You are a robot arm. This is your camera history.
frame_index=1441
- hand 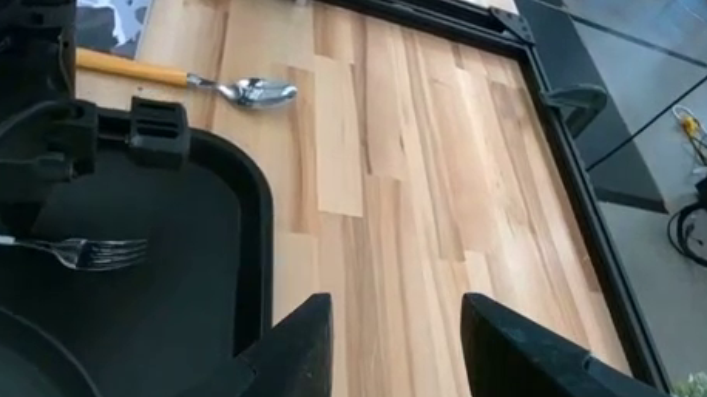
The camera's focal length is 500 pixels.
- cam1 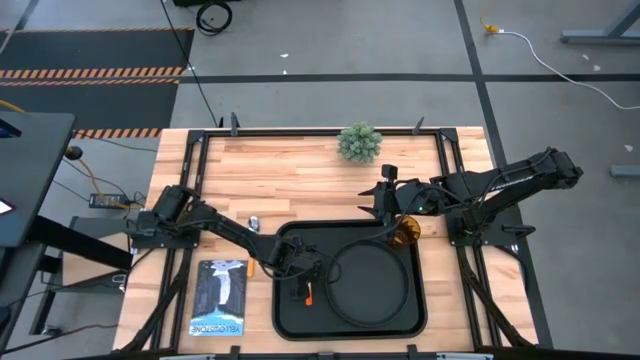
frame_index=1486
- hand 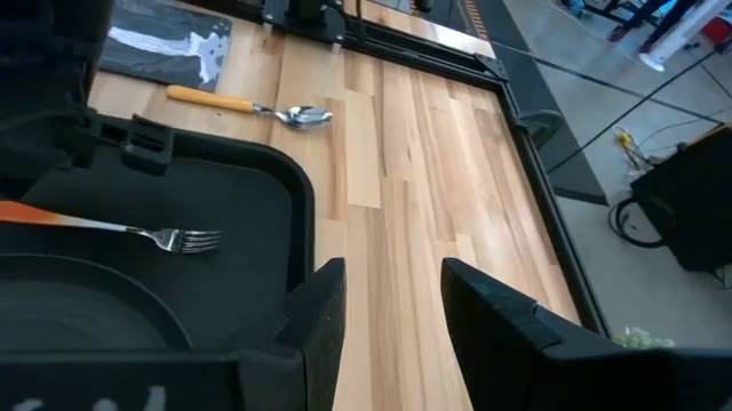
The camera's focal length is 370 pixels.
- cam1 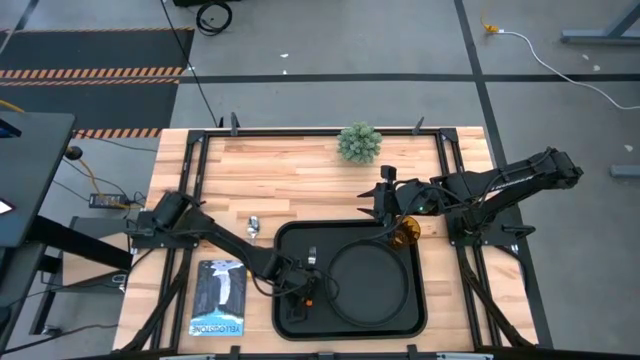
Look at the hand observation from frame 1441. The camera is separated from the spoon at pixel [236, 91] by 478 millimetres.
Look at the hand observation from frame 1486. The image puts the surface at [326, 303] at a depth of 76 millimetres.
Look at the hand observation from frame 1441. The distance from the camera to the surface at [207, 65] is 494 millimetres.
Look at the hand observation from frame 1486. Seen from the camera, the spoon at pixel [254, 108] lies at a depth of 467 millimetres.
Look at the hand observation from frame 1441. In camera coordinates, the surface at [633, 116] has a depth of 2724 millimetres.
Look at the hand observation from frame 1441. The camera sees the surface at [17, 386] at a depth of 276 millimetres.
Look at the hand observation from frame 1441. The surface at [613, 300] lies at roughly 493 millimetres from the camera.
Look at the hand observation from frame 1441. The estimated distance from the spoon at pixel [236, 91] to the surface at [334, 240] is 173 millimetres.
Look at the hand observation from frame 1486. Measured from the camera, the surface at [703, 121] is 3551 millimetres away.
